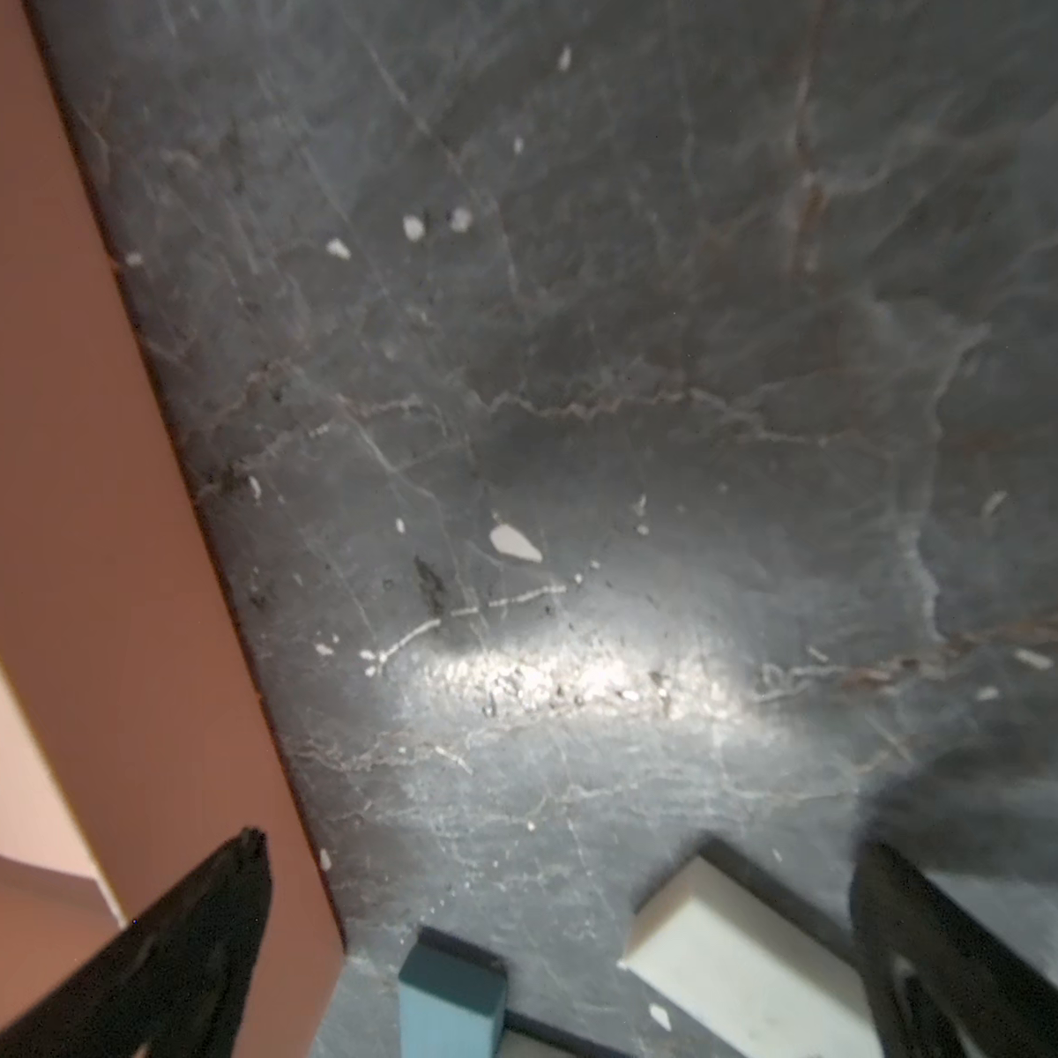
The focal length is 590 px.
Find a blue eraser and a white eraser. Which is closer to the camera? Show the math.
Blue eraser: at (452, 994), depth ≈ 13.8 cm
White eraser: at (717, 949), depth ≈ 11.0 cm
Compare the depths: 11.0 < 13.8
Closer: white eraser
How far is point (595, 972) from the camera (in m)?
0.132
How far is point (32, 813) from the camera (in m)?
0.185
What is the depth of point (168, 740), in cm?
11.0
